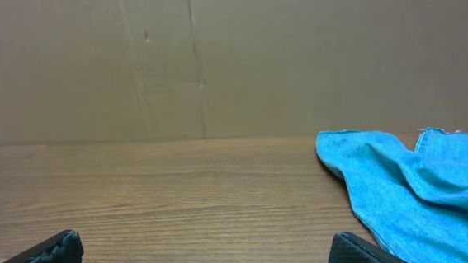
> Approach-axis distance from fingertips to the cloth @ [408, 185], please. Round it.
I'd say 24 centimetres.
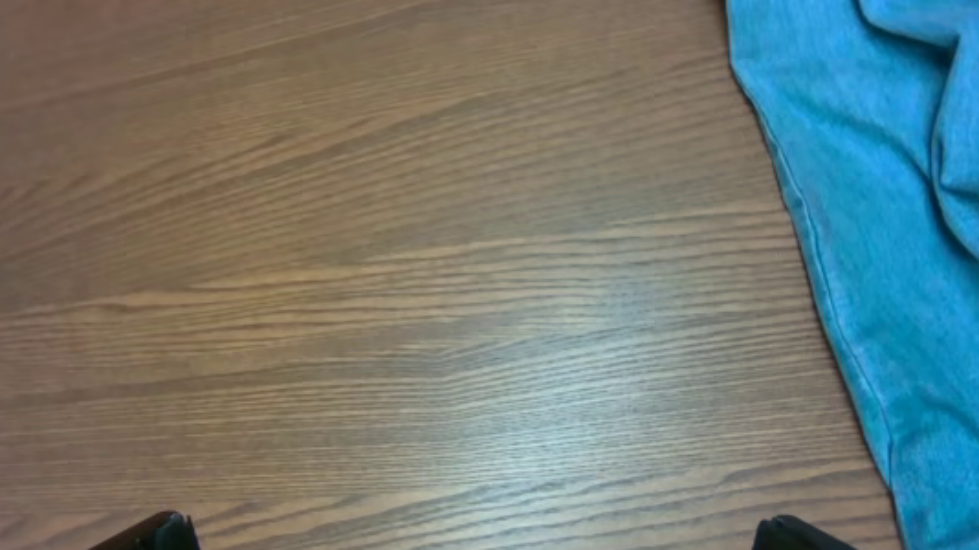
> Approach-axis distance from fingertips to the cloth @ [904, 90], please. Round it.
I'd say 31 centimetres.
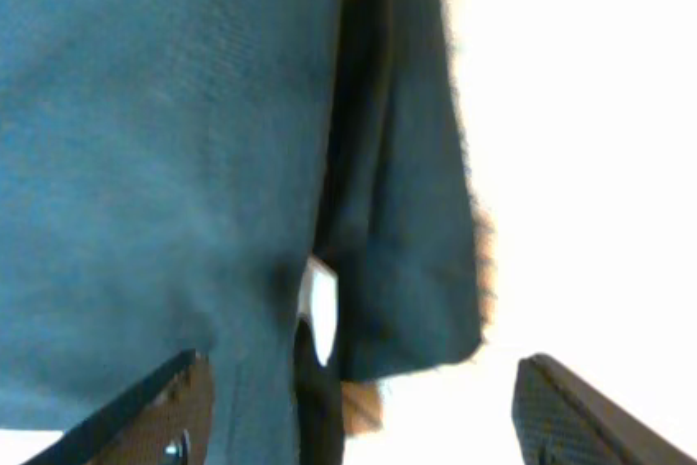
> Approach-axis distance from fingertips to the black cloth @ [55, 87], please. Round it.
I'd say 8 centimetres.
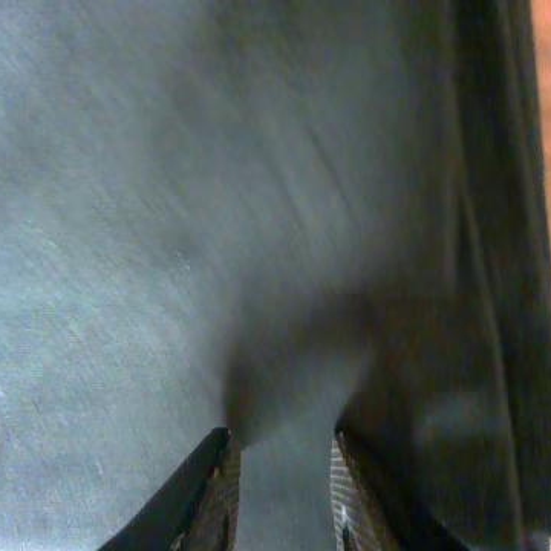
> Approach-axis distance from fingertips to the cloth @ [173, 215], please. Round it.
I'd say 1 centimetre.
